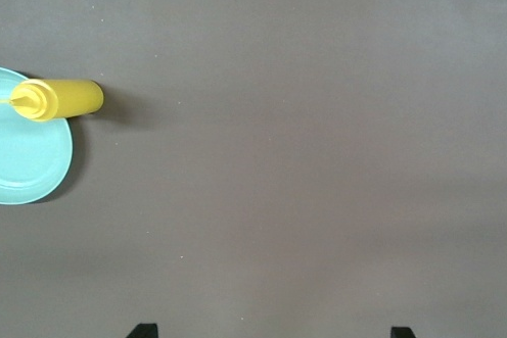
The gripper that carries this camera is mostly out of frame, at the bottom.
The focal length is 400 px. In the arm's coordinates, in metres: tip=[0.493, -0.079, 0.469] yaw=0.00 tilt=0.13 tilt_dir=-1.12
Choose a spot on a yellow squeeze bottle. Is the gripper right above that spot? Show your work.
Yellow squeeze bottle: pixel (41, 100)
Going straight down, the gripper lands at: (276, 160)
Gap right in the image ≈ -0.256 m
Gap up in the image ≈ 0.097 m
Image right, in the arm's axes = (cos(yaw), sin(yaw)) = (cos(0.00), sin(0.00)) = (1.000, 0.000)
Image up, in the arm's axes = (-sin(yaw), cos(yaw)) = (0.000, 1.000)
Move = gap right × image right + gap up × image up = -0.256 × (1.000, 0.000) + 0.097 × (0.000, 1.000) = (-0.256, 0.097) m
Goal = tip + move = (0.493, -0.079) + (-0.256, 0.097) = (0.237, 0.018) m
Length of the move = √((-0.256)² + 0.097²) = 0.274 m
Lined up (within 0.02 m)? 0.274 ≥ 0.02, so no
